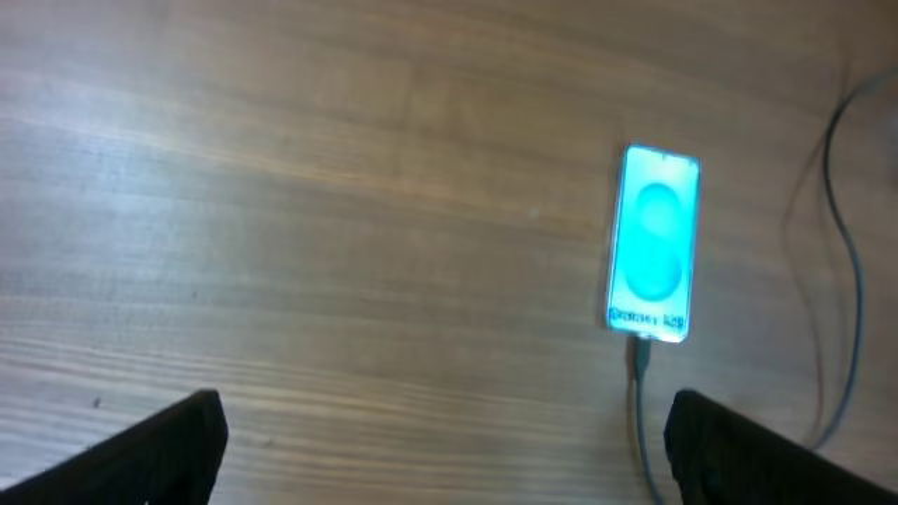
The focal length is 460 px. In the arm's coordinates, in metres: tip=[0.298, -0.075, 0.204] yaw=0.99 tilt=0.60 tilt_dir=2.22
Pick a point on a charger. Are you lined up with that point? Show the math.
Charger: pixel (639, 413)
Spot straight below the gripper: (375, 335)
Gap right in the image ≈ 0.203 m
Gap up in the image ≈ -0.061 m
Image right, in the arm's axes = (cos(yaw), sin(yaw)) = (cos(0.99), sin(0.99)) = (0.549, 0.836)
Image up, in the arm's axes = (-sin(yaw), cos(yaw)) = (-0.836, 0.549)
Move = gap right × image right + gap up × image up = 0.203 × (0.549, 0.836) + (-0.061) × (-0.836, 0.549) = (0.162, 0.136) m
Target = tip + move = (0.298, -0.075) + (0.162, 0.136) = (0.460, 0.061) m
Length of the move = √(0.162² + 0.136²) = 0.212 m
Lined up (within 0.02 m)? 0.212 ≥ 0.02, so no
